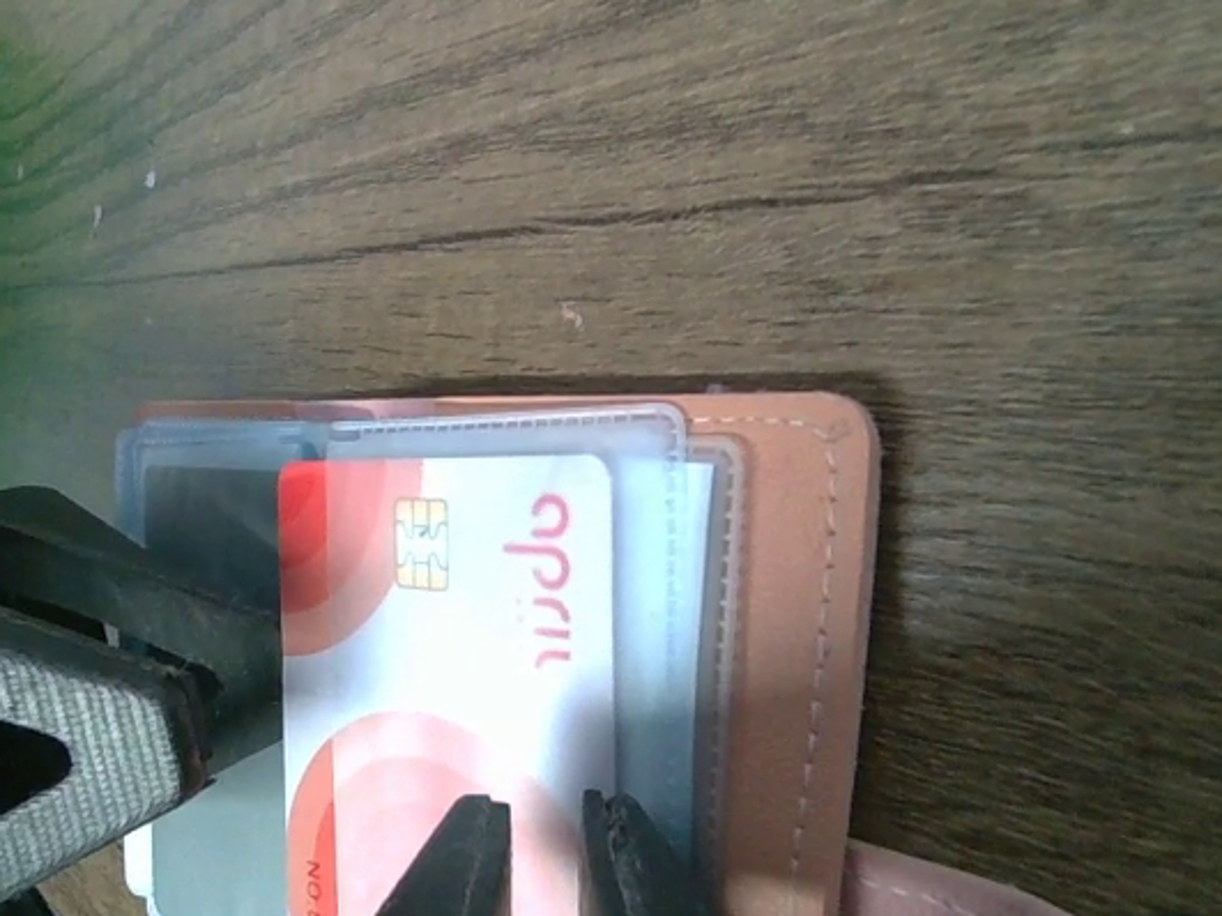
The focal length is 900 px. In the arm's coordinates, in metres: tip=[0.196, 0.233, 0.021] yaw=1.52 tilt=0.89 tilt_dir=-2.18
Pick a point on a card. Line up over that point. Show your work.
Card: at (447, 583)
Going straight down, the gripper lands at: (572, 841)
Error right in the image ≈ -0.017 m
Error up in the image ≈ 0.027 m
Image right, in the arm's axes = (cos(yaw), sin(yaw)) = (cos(1.52), sin(1.52)) = (0.051, 0.999)
Image up, in the arm's axes = (-sin(yaw), cos(yaw)) = (-0.999, 0.051)
Move = error right × image right + error up × image up = -0.017 × (0.051, 0.999) + 0.027 × (-0.999, 0.051) = (-0.028, -0.016) m
Target = tip + move = (0.196, 0.233) + (-0.028, -0.016) = (0.168, 0.217) m
Distance to move = √((-0.028)² + (-0.016)²) = 0.032 m
Lined up before moving (within 0.02 m)? 0.032 ≥ 0.02, so no
